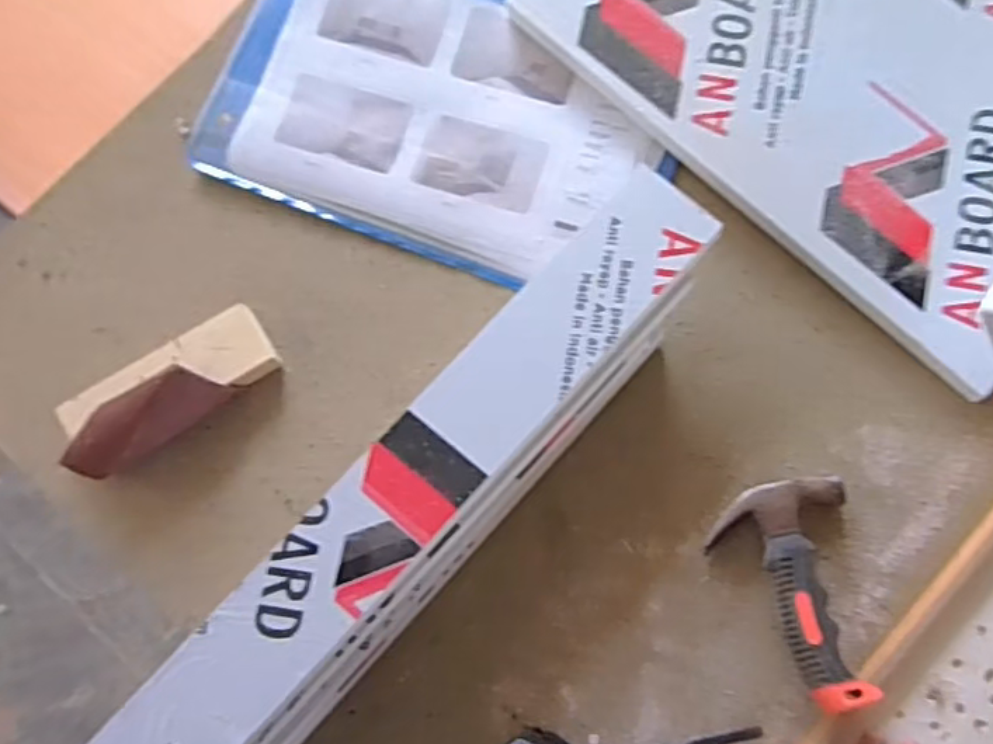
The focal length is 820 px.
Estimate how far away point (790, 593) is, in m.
0.540
